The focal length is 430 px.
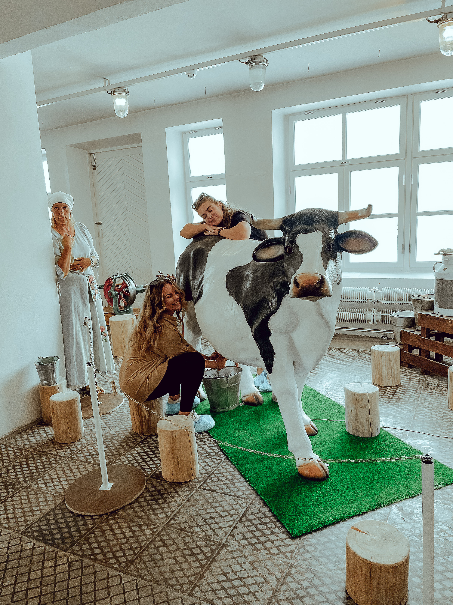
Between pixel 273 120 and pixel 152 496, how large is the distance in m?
4.73

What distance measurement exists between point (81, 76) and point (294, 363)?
421 cm

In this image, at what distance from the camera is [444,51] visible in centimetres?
326

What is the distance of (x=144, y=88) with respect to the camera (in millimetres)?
5289

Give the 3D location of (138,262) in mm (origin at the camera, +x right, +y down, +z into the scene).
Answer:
(-1533, -699, 7527)

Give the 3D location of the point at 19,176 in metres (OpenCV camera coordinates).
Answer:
(-1.58, -0.96, 3.30)

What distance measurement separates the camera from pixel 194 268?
3.03 meters

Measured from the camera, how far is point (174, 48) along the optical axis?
13.7 feet

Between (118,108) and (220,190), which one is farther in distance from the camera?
(220,190)

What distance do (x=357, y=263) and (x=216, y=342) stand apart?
363cm

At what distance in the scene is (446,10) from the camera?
127 inches

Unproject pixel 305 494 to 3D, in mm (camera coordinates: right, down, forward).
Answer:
(424, 1027, 2309)

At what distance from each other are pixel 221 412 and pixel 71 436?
3.66 feet

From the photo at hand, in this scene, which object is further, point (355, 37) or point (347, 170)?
point (347, 170)

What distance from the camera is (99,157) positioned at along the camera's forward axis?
7.59 meters

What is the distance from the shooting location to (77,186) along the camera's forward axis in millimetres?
7422

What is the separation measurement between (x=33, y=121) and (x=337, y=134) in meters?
3.80

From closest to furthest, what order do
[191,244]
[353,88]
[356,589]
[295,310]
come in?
[356,589], [295,310], [191,244], [353,88]

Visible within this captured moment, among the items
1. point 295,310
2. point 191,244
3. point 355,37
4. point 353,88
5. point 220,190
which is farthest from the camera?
point 220,190

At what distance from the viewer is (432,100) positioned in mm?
5066

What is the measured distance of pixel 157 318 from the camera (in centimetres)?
290

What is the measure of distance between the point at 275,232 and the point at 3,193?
3.62 metres

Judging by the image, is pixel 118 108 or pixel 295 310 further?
pixel 118 108
